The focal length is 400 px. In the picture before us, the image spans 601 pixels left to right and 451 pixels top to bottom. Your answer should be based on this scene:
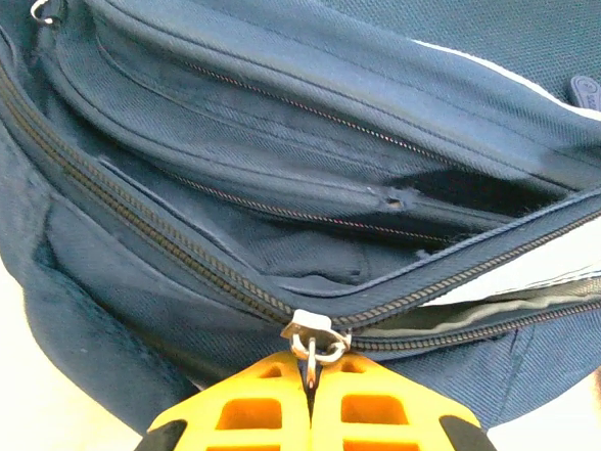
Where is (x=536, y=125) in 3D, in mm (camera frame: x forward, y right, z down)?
(158, 95, -40)

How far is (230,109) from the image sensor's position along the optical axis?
0.437 ft

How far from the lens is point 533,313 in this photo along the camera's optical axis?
0.114 m

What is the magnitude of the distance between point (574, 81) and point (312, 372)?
0.185 m

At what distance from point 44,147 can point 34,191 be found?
0.012 metres

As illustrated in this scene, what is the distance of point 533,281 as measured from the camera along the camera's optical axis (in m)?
0.115

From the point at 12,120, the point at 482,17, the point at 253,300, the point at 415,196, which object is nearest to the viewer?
the point at 253,300

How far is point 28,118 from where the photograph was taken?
0.107 meters

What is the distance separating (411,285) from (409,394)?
2.3cm

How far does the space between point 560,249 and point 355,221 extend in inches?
2.48

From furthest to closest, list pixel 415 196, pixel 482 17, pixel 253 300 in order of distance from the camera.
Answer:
pixel 482 17
pixel 415 196
pixel 253 300

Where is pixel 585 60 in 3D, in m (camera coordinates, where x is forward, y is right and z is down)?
(0.186, 0.136, -0.079)

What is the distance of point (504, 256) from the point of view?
0.091 meters

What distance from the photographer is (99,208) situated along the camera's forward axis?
0.103 meters

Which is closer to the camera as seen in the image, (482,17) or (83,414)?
(83,414)

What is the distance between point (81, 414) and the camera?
13.3 cm

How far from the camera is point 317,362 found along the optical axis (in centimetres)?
8.1

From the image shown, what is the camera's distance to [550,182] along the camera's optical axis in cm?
14.7

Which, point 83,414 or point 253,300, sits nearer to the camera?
point 253,300

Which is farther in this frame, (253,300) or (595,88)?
(595,88)

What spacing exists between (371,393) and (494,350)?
0.222 ft

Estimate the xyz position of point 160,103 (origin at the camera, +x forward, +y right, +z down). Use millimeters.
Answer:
(133, -46, -40)

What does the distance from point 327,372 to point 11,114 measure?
4.22 inches
